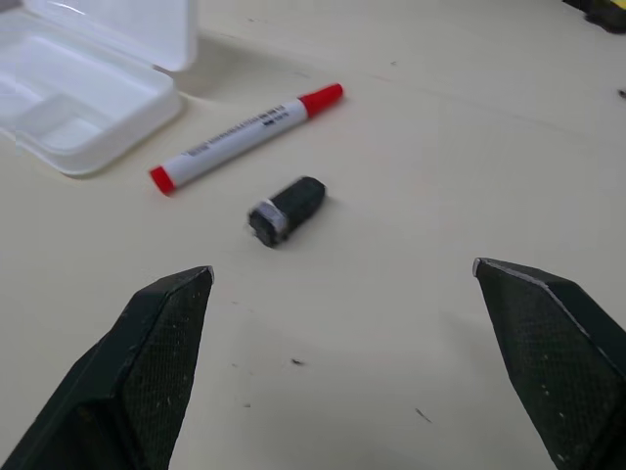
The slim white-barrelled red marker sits 0.204 meters from the camera.
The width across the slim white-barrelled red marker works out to 0.015 meters.
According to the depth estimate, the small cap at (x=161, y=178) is 0.196 meters from the camera.
